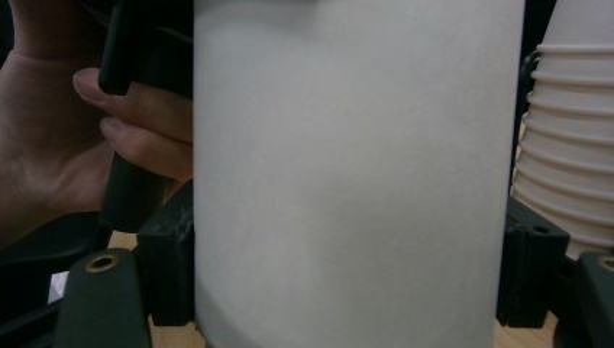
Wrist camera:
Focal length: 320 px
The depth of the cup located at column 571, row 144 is 0.174 metres.
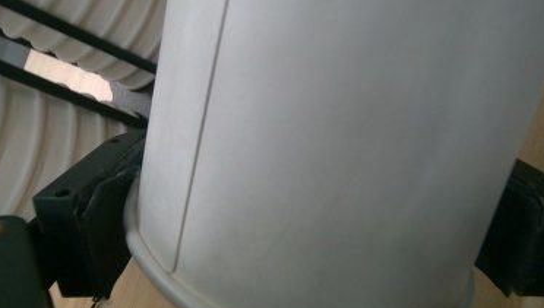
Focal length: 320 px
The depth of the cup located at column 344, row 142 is 0.046 metres.
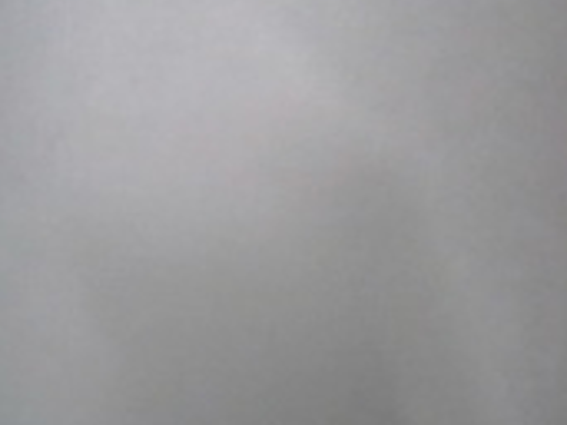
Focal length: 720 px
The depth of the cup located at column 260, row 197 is 0.055 metres.
